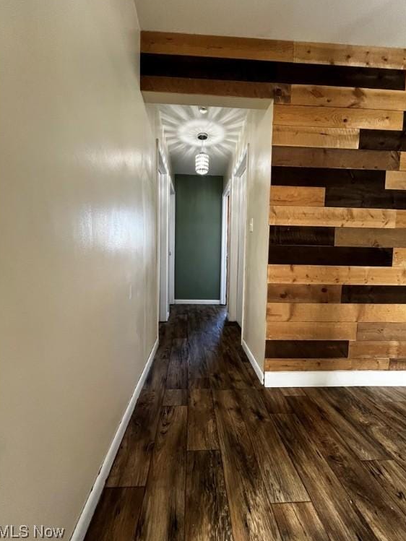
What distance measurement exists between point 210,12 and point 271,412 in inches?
103

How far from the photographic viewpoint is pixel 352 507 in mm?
1095

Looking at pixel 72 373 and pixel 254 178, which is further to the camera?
pixel 254 178

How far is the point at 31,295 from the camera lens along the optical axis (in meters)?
0.65

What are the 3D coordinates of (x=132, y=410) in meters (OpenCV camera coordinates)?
(-0.45, 0.89, 1.66)

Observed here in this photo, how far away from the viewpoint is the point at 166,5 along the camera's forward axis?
5.27ft

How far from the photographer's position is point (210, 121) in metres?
2.88

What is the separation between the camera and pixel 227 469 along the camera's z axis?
1.26 meters

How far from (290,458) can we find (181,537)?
648 millimetres

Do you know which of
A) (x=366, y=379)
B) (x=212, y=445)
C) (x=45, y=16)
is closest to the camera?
(x=45, y=16)

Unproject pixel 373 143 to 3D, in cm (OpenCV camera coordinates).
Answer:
(128, -96, 197)

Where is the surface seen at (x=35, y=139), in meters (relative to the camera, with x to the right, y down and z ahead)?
(-0.42, -0.33, 0.65)

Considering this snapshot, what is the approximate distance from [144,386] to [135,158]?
163 centimetres

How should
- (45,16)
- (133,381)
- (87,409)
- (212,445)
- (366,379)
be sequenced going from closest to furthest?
(45,16), (87,409), (212,445), (133,381), (366,379)

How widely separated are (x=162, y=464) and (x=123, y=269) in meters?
1.00

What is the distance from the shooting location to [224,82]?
1875 millimetres

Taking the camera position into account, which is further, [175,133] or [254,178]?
[175,133]

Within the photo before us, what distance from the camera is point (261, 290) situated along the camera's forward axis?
2.13 m

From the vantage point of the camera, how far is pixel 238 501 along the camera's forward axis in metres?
1.10

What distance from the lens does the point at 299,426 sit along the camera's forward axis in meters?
1.58

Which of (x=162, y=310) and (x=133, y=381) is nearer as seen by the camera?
(x=133, y=381)

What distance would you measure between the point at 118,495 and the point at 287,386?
53.9 inches

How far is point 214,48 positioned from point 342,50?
942mm
